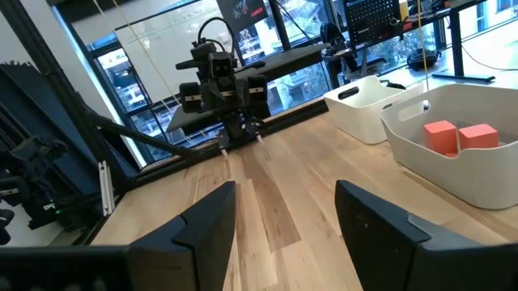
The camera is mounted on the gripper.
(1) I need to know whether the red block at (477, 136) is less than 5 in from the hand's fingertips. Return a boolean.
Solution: False
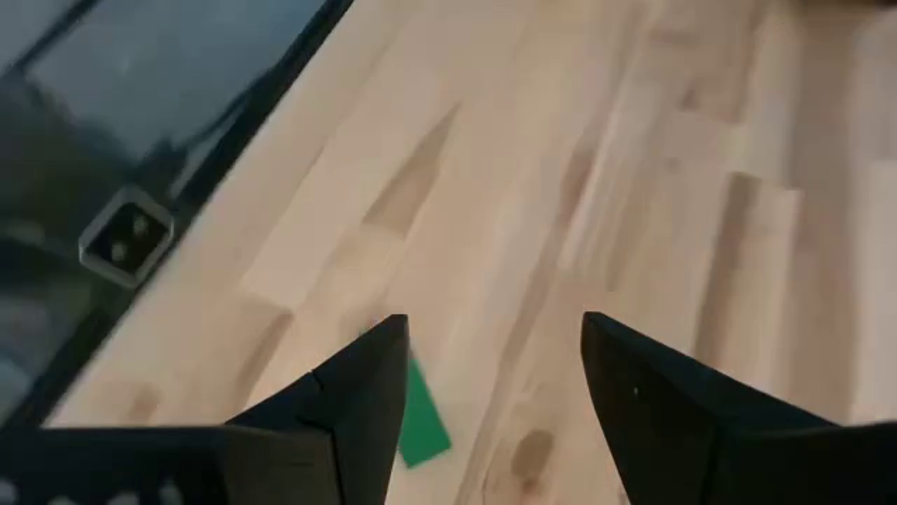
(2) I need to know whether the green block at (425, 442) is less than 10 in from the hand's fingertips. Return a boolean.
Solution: True
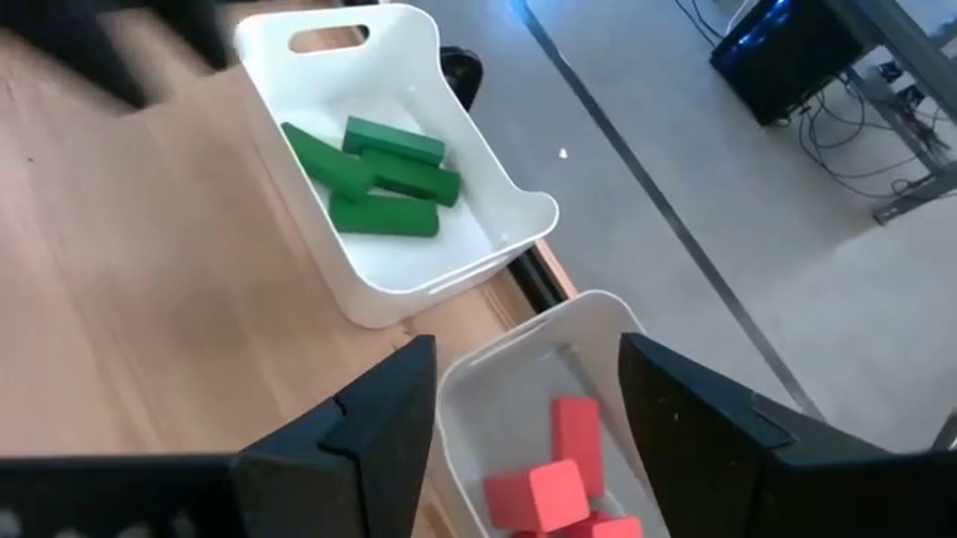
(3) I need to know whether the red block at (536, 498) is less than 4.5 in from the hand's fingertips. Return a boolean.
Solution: False
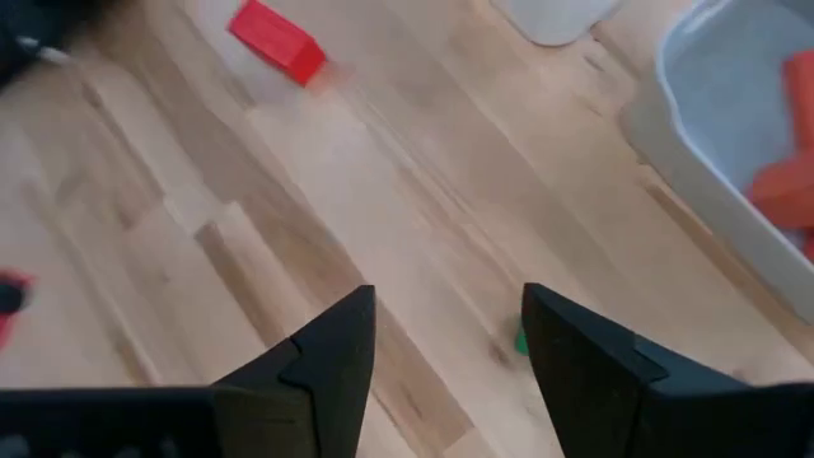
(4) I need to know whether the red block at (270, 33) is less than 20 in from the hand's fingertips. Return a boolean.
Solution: True
